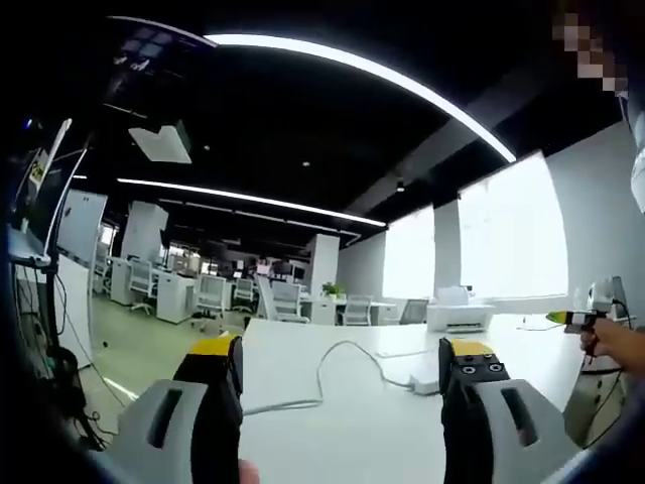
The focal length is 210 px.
Input: Tell me which of the surface at (431,249) and the surface at (228,294) is more distant from the lens.
Output: surface at (228,294)
Input: Is the surface at (246,290) or is the surface at (226,251) the farther one from the camera?
Output: surface at (246,290)
Input: How far is the surface at (228,294) located from the surface at (431,249), in meters? Digits only.
Output: 4.83
